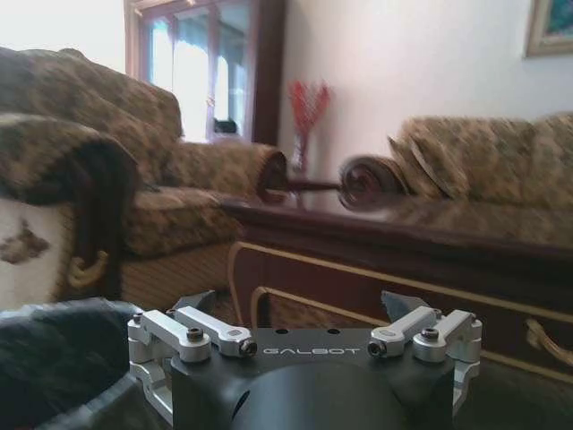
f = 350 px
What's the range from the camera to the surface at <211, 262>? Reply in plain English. Relative to the camera, the surface at <211, 262> sits at a depth of 1.41 metres.
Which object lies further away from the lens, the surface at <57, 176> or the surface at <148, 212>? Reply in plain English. Ranking the surface at <57, 176> and the surface at <148, 212> by depth, the farther comes out as the surface at <148, 212>.
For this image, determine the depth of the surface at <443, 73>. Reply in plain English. Along the camera's viewing axis, the surface at <443, 73> is 2.43 metres out.
